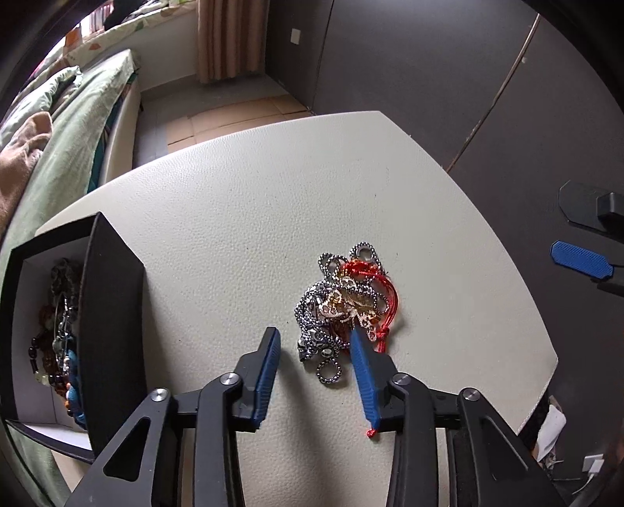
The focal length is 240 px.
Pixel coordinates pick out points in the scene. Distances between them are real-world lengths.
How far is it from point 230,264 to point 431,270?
13.5 centimetres

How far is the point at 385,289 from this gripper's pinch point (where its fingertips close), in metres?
0.052

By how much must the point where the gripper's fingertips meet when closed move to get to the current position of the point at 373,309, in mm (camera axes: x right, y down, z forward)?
(35, -12, 6)

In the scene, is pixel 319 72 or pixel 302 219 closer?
pixel 302 219

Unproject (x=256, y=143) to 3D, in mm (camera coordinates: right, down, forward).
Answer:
(-52, -115, 189)

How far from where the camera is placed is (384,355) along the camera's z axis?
0.094 m

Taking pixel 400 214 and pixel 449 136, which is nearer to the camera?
pixel 400 214

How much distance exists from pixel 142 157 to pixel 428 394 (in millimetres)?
1139

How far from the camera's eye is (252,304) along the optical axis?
5.16 inches

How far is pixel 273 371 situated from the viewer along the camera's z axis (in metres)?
0.096

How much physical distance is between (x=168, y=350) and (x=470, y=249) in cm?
22.9

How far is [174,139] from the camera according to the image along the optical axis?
2.610 feet

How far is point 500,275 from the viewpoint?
16.3 cm

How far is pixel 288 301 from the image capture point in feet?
0.444

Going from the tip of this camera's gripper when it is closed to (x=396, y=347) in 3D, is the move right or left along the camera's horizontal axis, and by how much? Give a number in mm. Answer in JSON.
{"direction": "right", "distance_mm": 49}

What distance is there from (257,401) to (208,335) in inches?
2.48

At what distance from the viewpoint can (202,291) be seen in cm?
13.0

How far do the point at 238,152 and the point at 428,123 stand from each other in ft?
1.863

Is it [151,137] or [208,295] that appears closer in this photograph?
[208,295]

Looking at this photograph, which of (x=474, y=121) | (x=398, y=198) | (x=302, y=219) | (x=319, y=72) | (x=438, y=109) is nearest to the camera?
(x=302, y=219)

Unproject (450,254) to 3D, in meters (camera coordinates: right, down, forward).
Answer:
(0.105, -0.013, 0.165)

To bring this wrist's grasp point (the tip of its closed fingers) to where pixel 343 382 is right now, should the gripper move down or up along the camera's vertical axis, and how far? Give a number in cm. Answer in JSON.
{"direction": "down", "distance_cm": 2.5}

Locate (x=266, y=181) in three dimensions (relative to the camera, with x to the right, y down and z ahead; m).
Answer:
(-0.036, -0.068, 0.171)

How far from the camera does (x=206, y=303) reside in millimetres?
127

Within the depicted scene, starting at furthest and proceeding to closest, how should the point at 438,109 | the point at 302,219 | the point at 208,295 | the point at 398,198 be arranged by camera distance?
the point at 438,109, the point at 398,198, the point at 302,219, the point at 208,295

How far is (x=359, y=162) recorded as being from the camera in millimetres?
193

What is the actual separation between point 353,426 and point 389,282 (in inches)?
3.37
